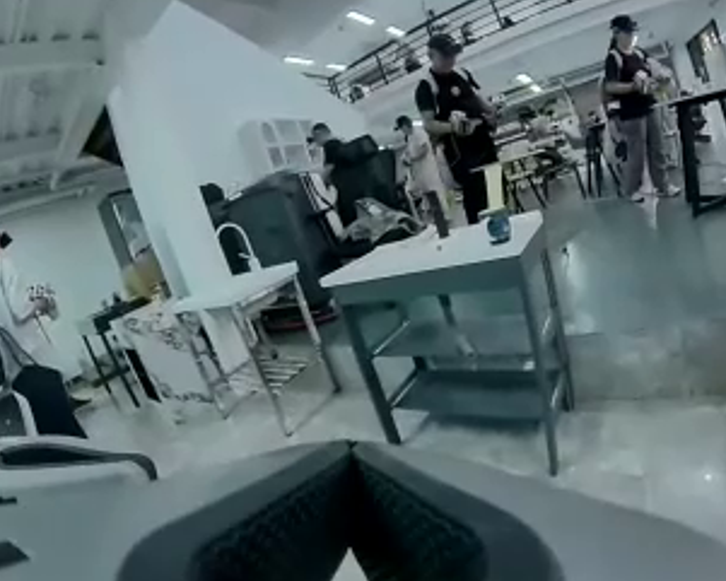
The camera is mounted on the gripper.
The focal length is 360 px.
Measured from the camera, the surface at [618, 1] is 157.0in away.
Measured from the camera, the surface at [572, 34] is 184.7in away.
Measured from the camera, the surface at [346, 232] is 100.5in away.
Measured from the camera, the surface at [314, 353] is 85.6in away.
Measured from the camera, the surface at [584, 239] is 87.0in away.
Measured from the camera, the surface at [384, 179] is 99.3in away.
